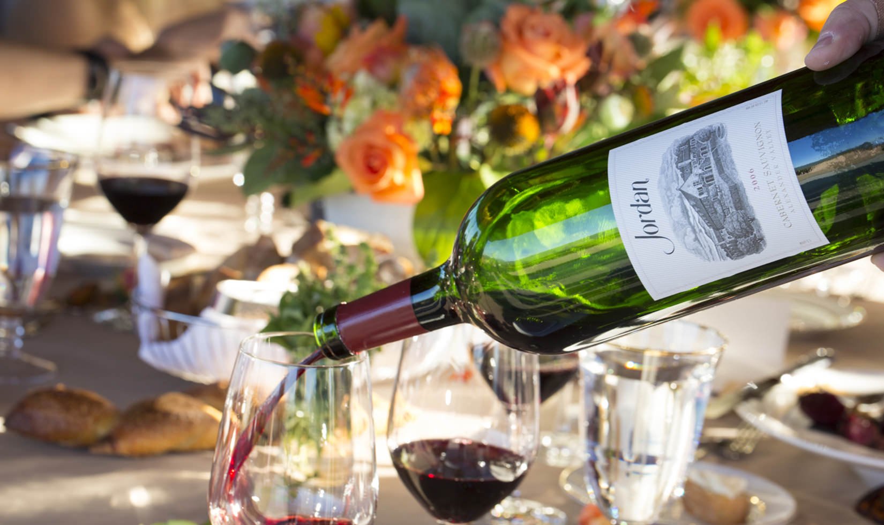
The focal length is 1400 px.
**From where this photo was taken, how far away is the tall drinking glass @ (293,439) (inches)?**
Looks like 29.1 inches.

**Depth to the white plate @ (675,515), please. Answer in inches.**
Roughly 36.4 inches from the viewpoint.

**Give me the range from the camera to the water glass @ (644,414). Answer in inches.**
Roughly 32.6 inches.

**How far does the camera sit from the spot at pixel (382,219) (inches)?**
Close to 55.5 inches.

**How far is the wine goblet with stem @ (144,148) from where the picture was taken (inches)?**
It's about 49.7 inches away.

